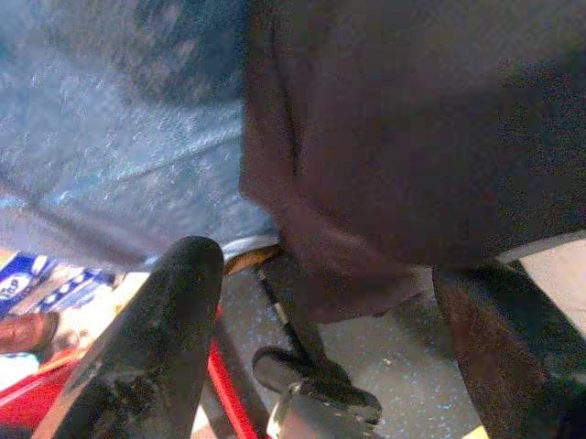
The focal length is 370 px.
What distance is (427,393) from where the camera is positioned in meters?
0.606

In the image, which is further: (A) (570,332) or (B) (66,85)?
(B) (66,85)

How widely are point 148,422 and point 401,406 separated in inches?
25.43

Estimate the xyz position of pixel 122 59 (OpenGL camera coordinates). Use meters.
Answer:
(-0.056, 0.052, -0.120)

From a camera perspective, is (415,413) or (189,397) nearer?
(189,397)

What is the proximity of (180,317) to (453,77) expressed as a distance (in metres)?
0.065

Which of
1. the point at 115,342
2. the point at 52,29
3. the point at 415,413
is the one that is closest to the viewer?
the point at 115,342

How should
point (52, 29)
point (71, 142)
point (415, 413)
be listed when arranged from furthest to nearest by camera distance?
point (415, 413) > point (71, 142) > point (52, 29)

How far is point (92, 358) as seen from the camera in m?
0.058

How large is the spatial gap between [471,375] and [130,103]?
0.139 m

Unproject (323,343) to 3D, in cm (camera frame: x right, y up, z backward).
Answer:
(4.6, -20.5, -61.2)

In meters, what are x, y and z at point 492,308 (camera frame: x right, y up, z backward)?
(0.037, -0.017, -0.071)

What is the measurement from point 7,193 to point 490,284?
186 mm

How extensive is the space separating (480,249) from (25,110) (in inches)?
5.68

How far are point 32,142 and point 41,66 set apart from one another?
38 millimetres

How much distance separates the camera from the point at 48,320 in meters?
0.684

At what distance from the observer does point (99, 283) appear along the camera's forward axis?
0.669 m

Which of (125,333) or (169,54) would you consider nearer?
(125,333)

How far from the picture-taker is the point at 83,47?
0.111 m

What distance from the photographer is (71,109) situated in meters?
0.131

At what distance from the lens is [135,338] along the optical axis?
6.0cm

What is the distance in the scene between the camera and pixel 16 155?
140 millimetres

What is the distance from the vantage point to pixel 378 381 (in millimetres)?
608
